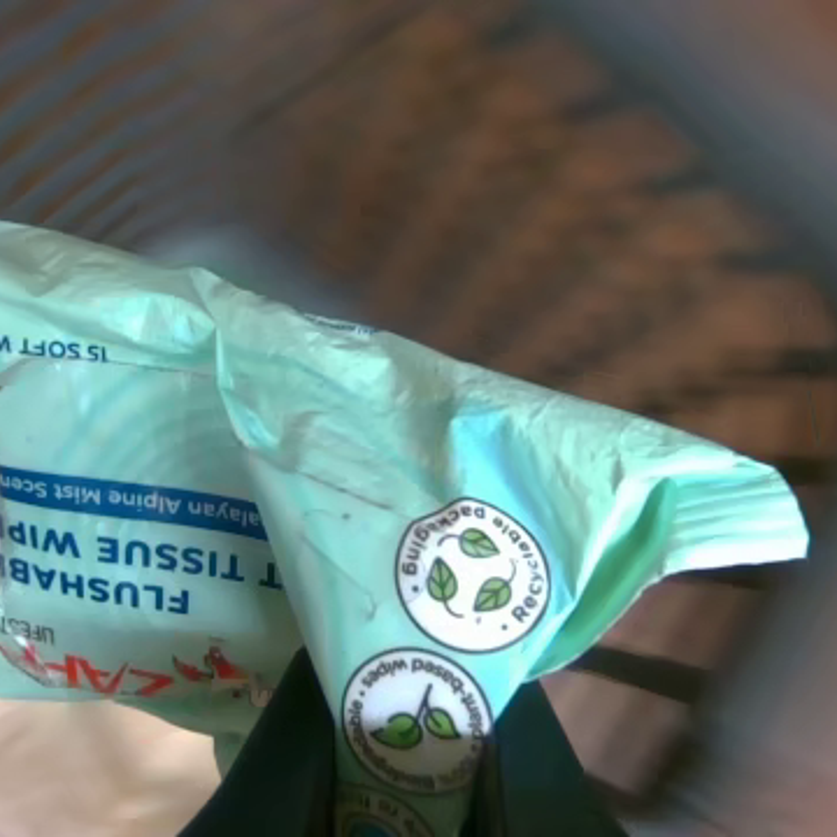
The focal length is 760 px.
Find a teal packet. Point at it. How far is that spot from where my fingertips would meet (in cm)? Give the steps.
Where the fingertips would meet: at (355, 688), depth ≈ 9.5 cm
Teal packet: at (229, 484), depth ≈ 9.6 cm
Forward = object depth - fingertip depth = 9.6 - 9.5 = 0.1 cm
Right of the fingertips ≈ -1.6 cm
Down from the fingertips ≈ -2.6 cm
Total distance = sqrt(forward^2 + right^2 + down^2) = sqrt(0.1^2 + (-1.6)^2 + (-2.6)^2) = 3.1 cm
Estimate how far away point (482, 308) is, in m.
0.486
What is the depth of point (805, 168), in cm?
50.1
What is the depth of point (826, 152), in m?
0.482
